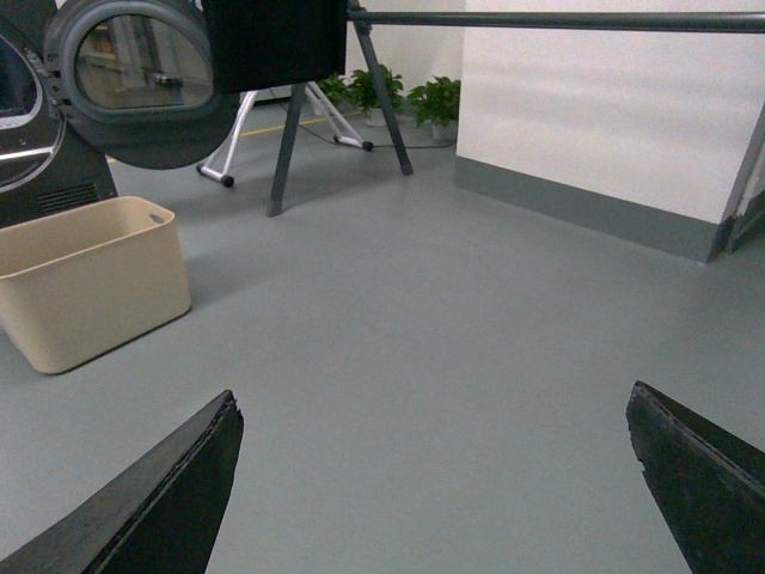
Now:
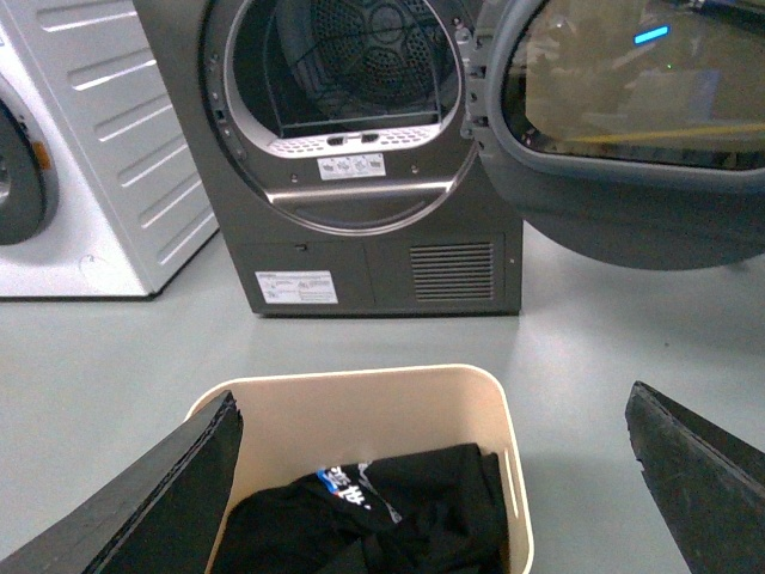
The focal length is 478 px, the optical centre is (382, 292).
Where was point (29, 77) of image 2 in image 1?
out of view
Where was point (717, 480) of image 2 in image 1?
on the gripper
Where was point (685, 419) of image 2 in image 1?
on the gripper
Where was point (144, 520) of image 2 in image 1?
on the gripper
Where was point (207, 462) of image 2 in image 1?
on the gripper
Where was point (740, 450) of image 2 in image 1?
on the gripper
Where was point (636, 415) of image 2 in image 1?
on the gripper
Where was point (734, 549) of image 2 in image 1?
on the gripper
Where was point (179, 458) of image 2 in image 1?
on the gripper
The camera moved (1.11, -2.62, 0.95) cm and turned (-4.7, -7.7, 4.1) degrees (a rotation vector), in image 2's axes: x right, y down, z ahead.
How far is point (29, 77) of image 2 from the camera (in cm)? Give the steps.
Match in image 1: out of view, so can't triangulate
Depth ≈ 87.2 cm
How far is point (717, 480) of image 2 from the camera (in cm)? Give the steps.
Match in image 1: it moves with the camera, so can't triangulate
Depth ≈ 7.5 cm
